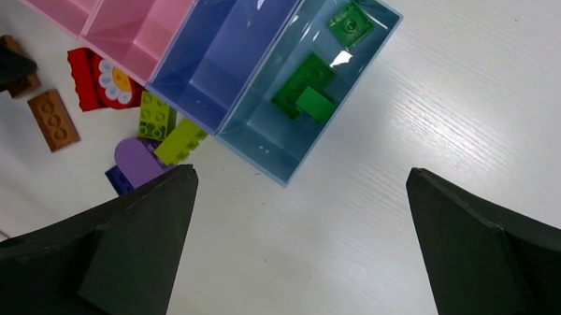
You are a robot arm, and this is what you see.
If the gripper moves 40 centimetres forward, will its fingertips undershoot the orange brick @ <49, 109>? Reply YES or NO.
NO.
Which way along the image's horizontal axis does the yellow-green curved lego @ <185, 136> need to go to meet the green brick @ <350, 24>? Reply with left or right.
Right.
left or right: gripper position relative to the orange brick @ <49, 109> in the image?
Right.
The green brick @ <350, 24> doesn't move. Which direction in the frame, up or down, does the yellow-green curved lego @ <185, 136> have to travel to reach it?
Up.
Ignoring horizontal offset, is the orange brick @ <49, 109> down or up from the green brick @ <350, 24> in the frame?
Down.
